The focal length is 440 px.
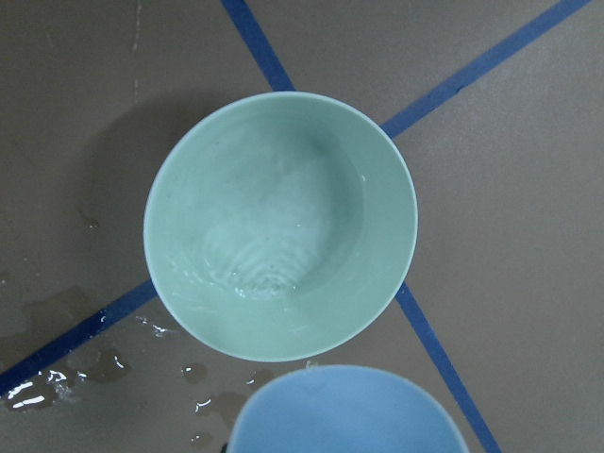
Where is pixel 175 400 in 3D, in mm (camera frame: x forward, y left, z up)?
(242, 71, -98)

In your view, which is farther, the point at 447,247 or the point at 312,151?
the point at 447,247

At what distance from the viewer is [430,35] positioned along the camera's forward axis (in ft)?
0.737

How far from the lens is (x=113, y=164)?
0.206 meters

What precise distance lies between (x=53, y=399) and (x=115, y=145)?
0.137 metres

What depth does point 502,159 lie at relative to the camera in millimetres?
252

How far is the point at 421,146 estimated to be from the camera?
0.239 metres

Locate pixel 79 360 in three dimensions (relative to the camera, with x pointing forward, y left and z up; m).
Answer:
(0.225, 0.115, -0.071)

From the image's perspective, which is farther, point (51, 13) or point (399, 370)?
point (399, 370)

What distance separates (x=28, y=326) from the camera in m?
0.215

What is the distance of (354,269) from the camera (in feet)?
0.750

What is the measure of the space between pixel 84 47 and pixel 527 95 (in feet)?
0.753

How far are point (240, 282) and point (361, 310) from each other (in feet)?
0.212

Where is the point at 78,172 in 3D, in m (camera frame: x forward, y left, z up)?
(0.203, 0.104, 0.025)

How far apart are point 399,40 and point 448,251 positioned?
0.122m

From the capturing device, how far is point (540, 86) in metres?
0.246

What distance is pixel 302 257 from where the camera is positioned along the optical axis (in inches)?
9.22

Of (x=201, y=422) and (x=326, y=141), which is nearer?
(x=326, y=141)

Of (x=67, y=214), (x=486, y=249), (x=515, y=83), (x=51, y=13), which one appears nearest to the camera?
(x=51, y=13)

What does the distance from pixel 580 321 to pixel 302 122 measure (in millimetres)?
243

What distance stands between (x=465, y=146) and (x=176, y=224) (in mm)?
162

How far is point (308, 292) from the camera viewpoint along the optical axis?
9.26 inches

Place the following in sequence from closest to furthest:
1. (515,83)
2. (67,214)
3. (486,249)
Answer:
(67,214)
(515,83)
(486,249)
